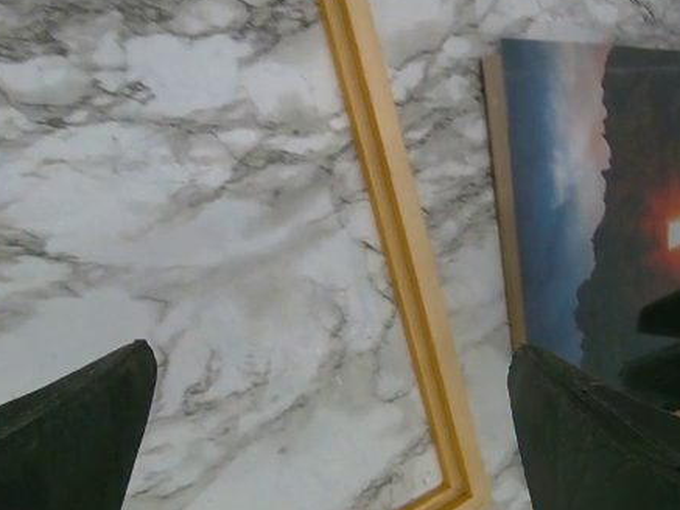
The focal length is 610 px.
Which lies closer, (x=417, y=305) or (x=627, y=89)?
(x=417, y=305)

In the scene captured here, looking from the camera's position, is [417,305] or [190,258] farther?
[417,305]

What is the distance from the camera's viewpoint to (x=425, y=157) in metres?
0.383

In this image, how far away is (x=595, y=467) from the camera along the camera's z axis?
0.094 m

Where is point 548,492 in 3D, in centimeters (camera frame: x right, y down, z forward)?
(4.1, 4.7, 11.6)

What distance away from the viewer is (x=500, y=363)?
0.409 m

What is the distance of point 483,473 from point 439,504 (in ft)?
0.112

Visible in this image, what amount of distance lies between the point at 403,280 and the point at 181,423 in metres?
0.151

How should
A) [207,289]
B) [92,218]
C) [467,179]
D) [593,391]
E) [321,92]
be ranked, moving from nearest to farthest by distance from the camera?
[593,391]
[92,218]
[207,289]
[321,92]
[467,179]

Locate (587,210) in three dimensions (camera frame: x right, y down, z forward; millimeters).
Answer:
(183, -33, 446)

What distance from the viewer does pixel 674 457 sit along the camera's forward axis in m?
0.076

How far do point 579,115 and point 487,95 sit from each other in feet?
0.286

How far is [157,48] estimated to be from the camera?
310 mm

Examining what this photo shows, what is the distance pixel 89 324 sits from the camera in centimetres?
29.3

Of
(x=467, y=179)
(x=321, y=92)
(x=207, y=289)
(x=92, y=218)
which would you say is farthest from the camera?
(x=467, y=179)

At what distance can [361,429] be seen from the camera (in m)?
0.360

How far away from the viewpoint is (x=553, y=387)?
0.375 ft

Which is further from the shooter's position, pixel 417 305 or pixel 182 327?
pixel 417 305

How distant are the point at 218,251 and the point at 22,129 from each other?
10.5 cm

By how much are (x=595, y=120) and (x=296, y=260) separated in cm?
26.1

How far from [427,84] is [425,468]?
24.3 centimetres

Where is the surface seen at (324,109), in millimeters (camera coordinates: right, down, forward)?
(-9, -82, 352)

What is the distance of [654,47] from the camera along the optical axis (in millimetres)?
488
